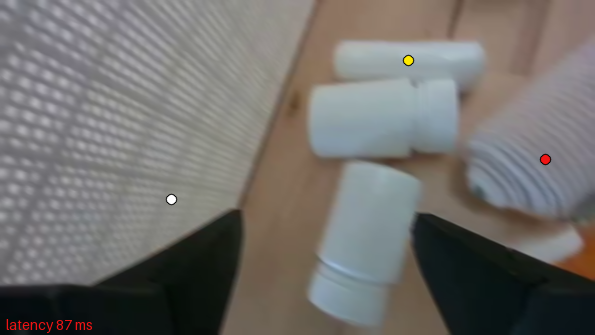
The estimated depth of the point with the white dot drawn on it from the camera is 13.0 cm.
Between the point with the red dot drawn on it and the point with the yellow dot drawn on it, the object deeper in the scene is the point with the yellow dot drawn on it.
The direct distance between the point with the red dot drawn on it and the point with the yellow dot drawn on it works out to 7.8 cm.
